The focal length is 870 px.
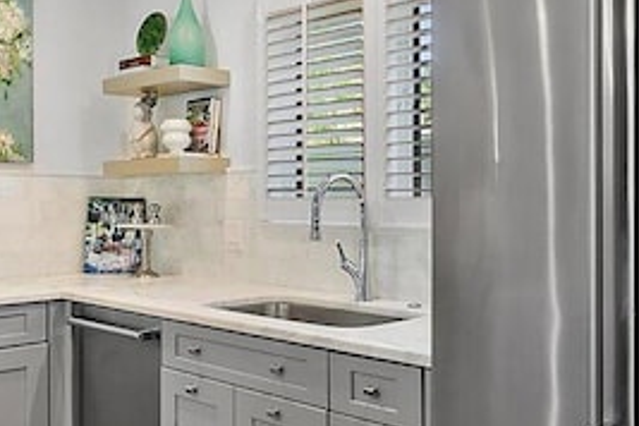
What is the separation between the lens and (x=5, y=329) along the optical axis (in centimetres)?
325

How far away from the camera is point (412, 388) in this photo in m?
2.05

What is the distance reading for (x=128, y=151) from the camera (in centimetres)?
398

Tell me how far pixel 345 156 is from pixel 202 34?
1.03 meters

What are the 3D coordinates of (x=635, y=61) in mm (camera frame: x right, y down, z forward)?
(526, -253, 1410)

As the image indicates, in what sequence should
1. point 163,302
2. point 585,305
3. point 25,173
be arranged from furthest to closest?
1. point 25,173
2. point 163,302
3. point 585,305

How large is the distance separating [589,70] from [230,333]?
148 cm

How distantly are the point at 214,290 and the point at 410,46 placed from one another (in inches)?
48.1

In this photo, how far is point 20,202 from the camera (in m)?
3.91

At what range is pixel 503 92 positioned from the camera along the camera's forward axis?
5.35ft

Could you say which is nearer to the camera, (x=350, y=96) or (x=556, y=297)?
(x=556, y=297)

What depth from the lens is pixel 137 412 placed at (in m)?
3.04

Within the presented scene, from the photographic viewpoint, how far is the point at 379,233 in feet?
9.83

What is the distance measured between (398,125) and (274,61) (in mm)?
757

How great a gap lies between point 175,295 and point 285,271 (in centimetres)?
45

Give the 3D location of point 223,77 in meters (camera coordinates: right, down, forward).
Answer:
(-0.39, -0.56, 3.58)

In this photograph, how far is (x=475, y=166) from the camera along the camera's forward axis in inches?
66.7

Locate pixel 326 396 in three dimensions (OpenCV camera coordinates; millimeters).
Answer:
(22, 476, 2296)

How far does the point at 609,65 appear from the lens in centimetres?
144

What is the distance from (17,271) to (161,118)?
3.00 feet

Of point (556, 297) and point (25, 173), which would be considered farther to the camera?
point (25, 173)

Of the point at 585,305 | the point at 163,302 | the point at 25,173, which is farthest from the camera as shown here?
the point at 25,173

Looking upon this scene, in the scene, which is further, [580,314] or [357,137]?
[357,137]
